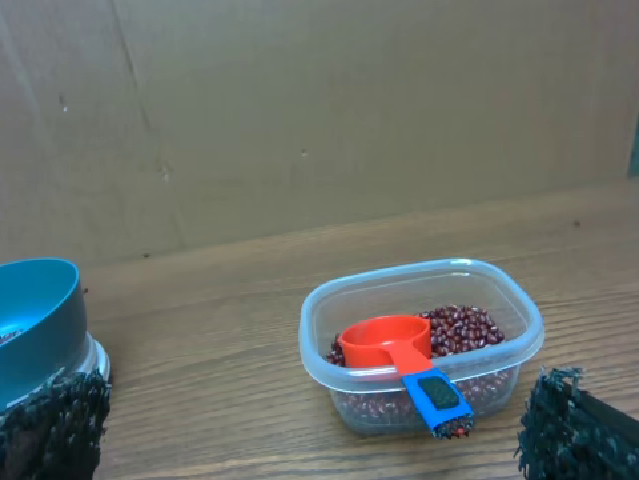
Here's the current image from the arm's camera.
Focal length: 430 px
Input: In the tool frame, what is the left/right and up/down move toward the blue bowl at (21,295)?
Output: left 11 inches, down 6 inches
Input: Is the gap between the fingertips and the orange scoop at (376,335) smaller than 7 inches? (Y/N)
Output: N
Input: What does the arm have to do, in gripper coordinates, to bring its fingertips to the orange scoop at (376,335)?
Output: right 2 inches, down 5 inches, forward 8 inches
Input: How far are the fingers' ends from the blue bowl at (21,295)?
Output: ~17 inches
